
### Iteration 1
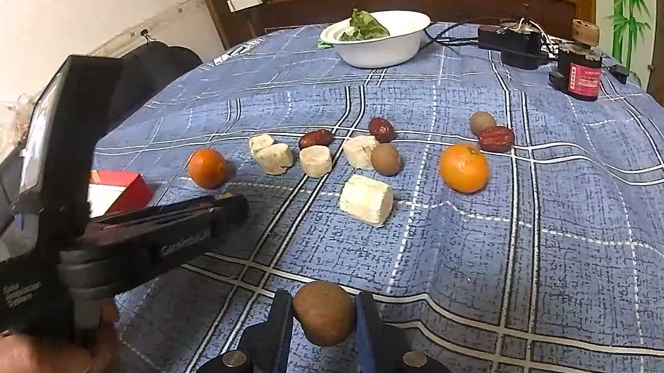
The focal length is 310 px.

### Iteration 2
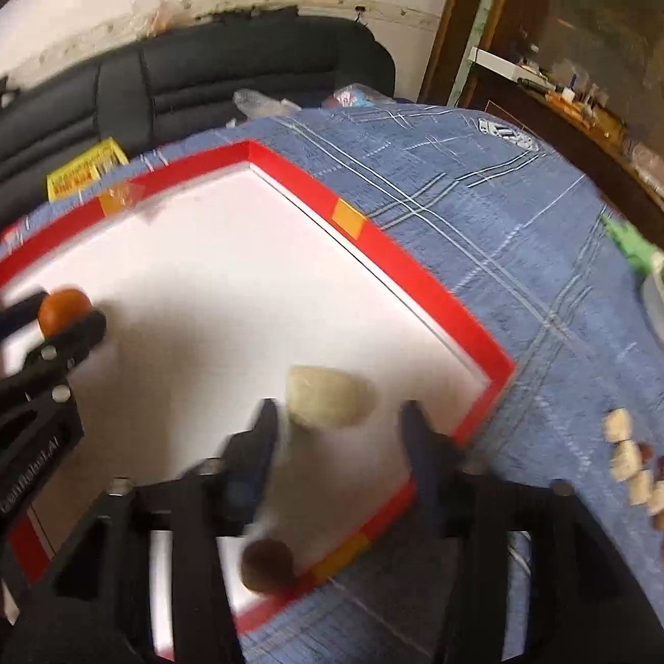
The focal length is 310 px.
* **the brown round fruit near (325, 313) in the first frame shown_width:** 2.1 cm.
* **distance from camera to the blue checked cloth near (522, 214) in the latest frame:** 27.4 cm.
